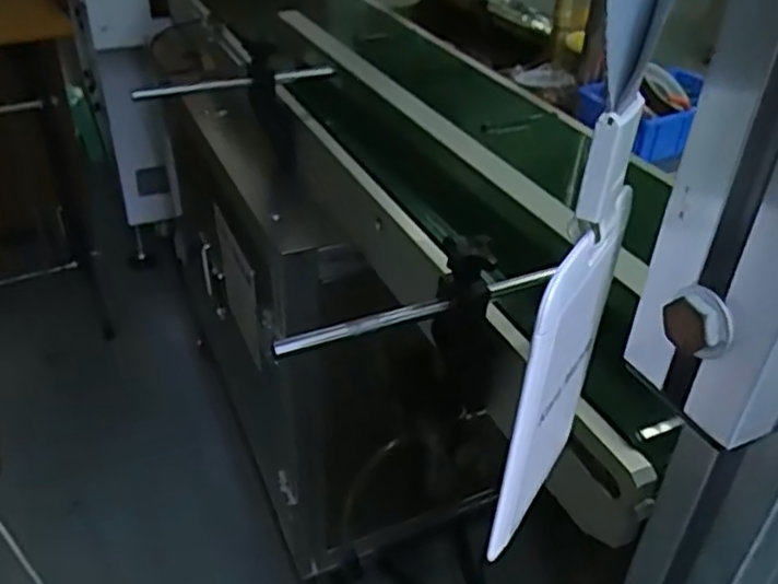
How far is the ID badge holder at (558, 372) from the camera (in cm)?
20.6
